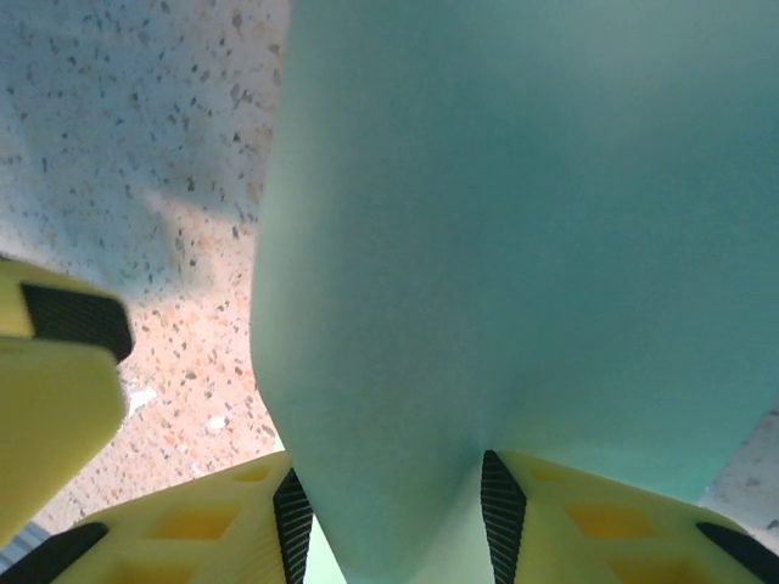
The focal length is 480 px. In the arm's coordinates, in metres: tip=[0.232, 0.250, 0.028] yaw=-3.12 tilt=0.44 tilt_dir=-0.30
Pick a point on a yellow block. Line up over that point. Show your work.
Yellow block: pixel (55, 389)
Going straight down, the gripper lands at: (414, 450)
Error right in the image ~ -0.040 m
Error up in the image ~ 0.028 m
Image right, in the arm's axes = (cos(yaw), sin(yaw)) = (cos(-3.12), sin(-3.12)) = (-1.000, -0.022)
Image up, in the arm's axes = (-sin(yaw), cos(yaw)) = (0.022, -1.000)
Move = error right * image right + error up * image up = -0.040 * (-1.000, -0.022) + 0.028 * (0.022, -1.000) = (0.041, -0.027) m
Goal = tip + move = (0.232, 0.250) + (0.041, -0.027) = (0.273, 0.223) m
Length of the move = sqrt(0.041**2 + (-0.027)**2) = 0.049 m
Lined up before moving (within 0.02 m)? 0.049 >= 0.02, so no
